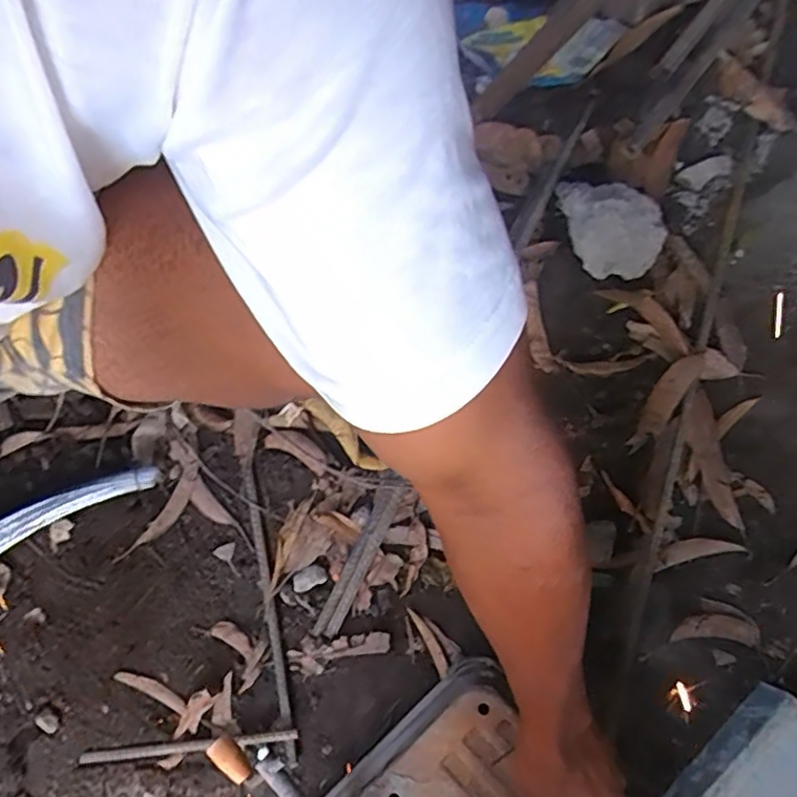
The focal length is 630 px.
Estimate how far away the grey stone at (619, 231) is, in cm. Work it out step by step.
Opposite edges: (567, 232), (668, 233)
Real size ≈ 10.4 cm
Size in the image = √((668 - 567)² + (233 - 232)²) = 101 px
Distance = focal length · real size / size in the image = 630 · 10.4 / 101 = 64.9 cm
